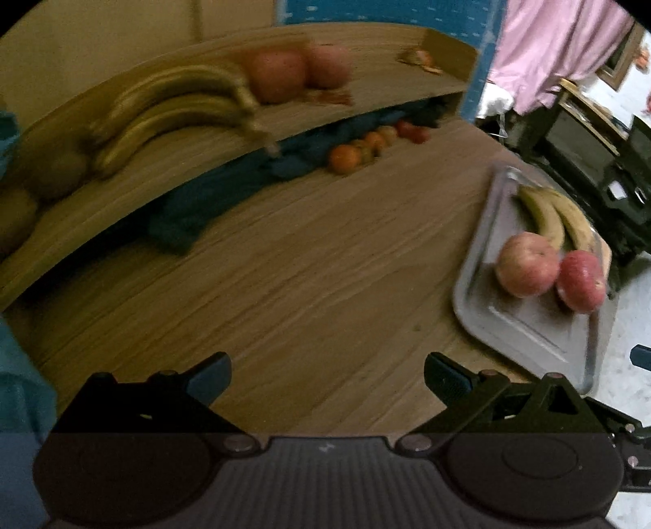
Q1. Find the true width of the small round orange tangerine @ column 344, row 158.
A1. I'd say 3.5 centimeters.

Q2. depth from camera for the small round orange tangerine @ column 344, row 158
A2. Somewhere near 29.9 centimeters.

